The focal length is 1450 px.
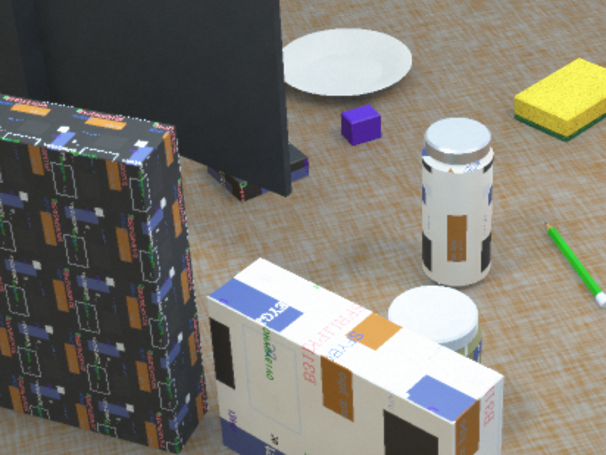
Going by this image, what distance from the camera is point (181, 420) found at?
45.66 inches

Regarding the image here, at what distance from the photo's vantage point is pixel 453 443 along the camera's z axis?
3.193ft

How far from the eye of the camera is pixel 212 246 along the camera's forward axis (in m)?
1.39

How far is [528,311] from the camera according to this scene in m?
1.29

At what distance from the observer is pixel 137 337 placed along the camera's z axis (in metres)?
1.11

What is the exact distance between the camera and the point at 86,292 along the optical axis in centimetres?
110.1

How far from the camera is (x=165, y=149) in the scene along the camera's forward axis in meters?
1.04

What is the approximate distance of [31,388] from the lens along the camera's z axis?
119.2cm

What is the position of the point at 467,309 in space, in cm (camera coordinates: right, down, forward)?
(12.7, 6.4, 113.1)

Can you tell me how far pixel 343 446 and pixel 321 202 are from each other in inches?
16.79

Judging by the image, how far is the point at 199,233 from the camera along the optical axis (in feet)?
4.63

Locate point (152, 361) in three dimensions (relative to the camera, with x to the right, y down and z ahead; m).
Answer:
(-0.115, 0.102, 1.116)

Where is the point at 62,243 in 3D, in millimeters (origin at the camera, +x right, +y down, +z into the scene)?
(-179, 12, 1081)
